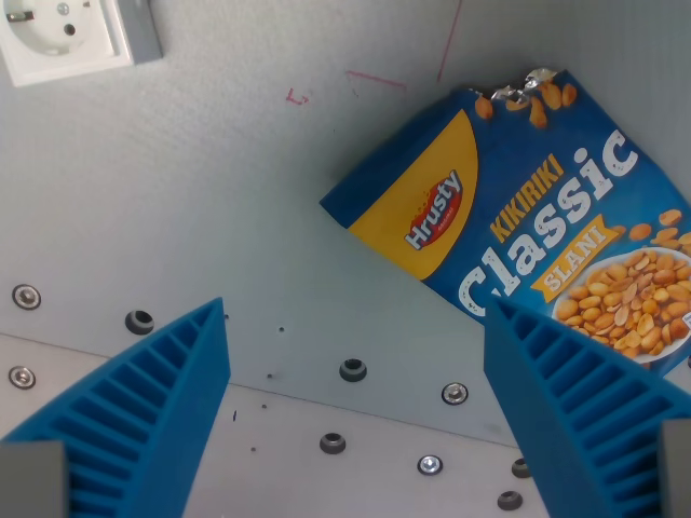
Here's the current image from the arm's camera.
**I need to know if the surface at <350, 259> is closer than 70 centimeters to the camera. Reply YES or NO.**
YES

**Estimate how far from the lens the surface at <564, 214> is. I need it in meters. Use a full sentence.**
Looking through the camera, the surface at <564, 214> is about 0.352 meters away.

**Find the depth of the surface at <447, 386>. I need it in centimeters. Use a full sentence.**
The estimated depth of the surface at <447, 386> from the camera is 43.5 centimeters.

